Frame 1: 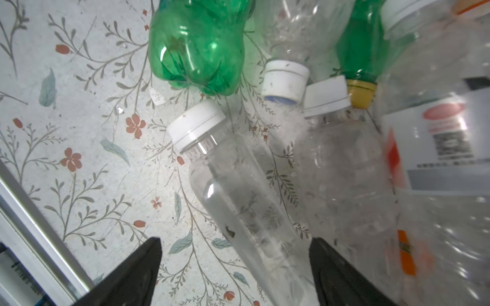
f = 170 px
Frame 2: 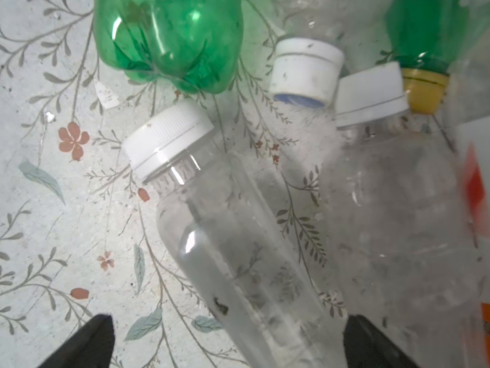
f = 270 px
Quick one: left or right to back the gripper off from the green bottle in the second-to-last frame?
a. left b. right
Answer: a
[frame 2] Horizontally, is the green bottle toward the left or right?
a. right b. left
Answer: a
